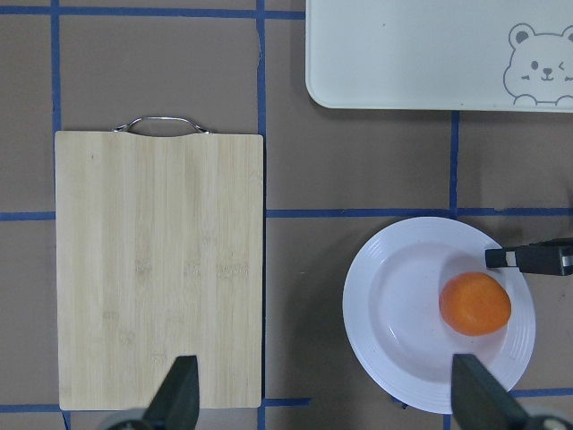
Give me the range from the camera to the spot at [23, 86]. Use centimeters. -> Approximately 49 centimeters.
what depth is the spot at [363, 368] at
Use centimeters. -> Depth: 53 centimeters.
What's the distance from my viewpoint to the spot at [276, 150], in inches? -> I'd estimate 20 inches.
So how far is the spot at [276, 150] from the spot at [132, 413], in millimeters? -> The distance is about 364 millimeters.
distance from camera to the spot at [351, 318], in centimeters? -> Depth: 50 centimeters.
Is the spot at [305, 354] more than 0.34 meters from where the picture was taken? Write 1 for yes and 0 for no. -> 1
